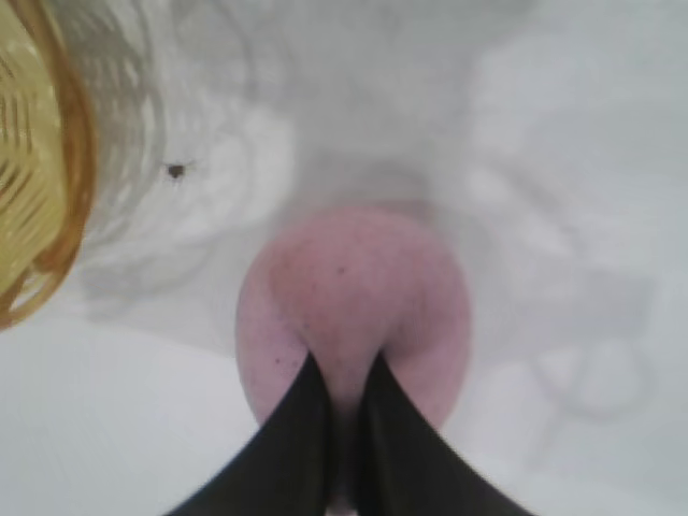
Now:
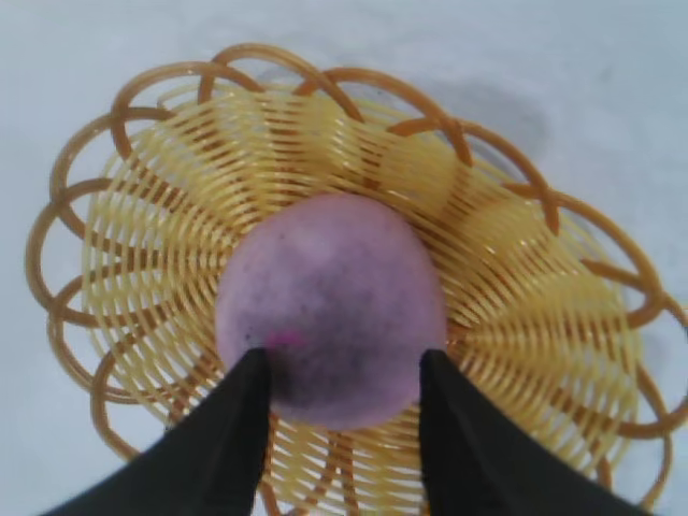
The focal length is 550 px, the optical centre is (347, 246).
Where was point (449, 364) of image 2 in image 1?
on the gripper
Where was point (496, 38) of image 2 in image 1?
out of view
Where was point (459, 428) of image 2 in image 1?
on the gripper
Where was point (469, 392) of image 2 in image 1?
on the gripper
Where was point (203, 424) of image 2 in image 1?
on the gripper
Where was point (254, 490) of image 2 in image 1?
on the gripper
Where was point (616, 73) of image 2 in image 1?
out of view
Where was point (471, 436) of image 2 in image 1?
on the gripper
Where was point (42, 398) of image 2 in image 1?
out of view
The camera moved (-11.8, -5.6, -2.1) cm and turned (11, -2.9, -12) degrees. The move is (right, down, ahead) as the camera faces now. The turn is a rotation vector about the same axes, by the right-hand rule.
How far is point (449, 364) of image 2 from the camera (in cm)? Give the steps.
Same point in image 1: it moves with the camera, so can't triangulate
Depth ≈ 11.3 cm
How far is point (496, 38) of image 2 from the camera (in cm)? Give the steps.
Same point in image 1: out of view, so can't triangulate
Depth ≈ 16.0 cm
